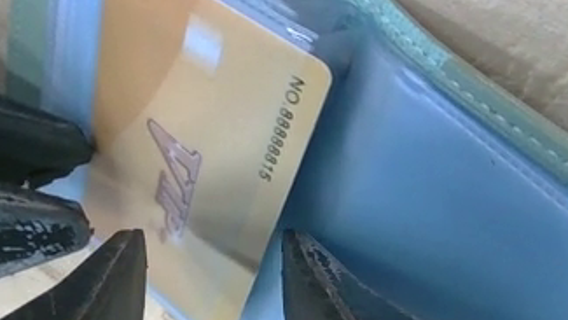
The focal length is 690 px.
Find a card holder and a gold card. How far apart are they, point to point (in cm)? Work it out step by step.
Card holder: pixel (465, 207), depth ≈ 12.2 cm
Gold card: pixel (208, 102), depth ≈ 14.2 cm
Offset across the image ≈ 5.0 cm
Depth offset = 14.2 - 12.2 = 2.0 cm
Distance = √(offset across the image² + depth offset²) = √(5.0² + 2.0²) = 5.4 cm
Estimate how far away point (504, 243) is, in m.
0.12
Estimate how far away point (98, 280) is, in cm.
11.0
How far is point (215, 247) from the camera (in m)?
0.16
